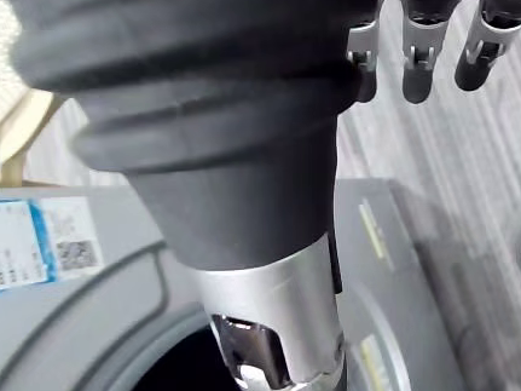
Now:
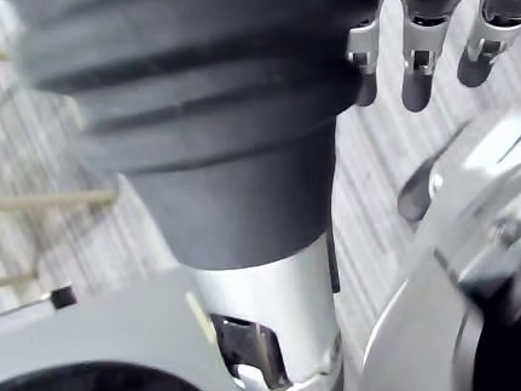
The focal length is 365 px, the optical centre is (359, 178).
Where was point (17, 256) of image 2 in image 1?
hidden
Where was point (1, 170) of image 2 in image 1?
hidden
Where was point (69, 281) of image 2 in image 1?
hidden
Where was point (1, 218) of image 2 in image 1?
hidden
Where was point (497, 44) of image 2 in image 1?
on the gripper
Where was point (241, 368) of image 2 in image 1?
on the gripper
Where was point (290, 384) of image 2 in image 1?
on the gripper
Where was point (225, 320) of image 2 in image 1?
on the gripper
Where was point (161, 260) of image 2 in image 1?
hidden
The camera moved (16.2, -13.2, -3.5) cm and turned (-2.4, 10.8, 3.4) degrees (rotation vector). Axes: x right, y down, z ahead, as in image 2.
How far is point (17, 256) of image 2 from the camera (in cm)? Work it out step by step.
Same point in image 1: hidden, so can't triangulate
Depth ≈ 100.0 cm
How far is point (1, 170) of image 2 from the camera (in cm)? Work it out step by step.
Same point in image 1: hidden, so can't triangulate
Depth ≈ 97.4 cm
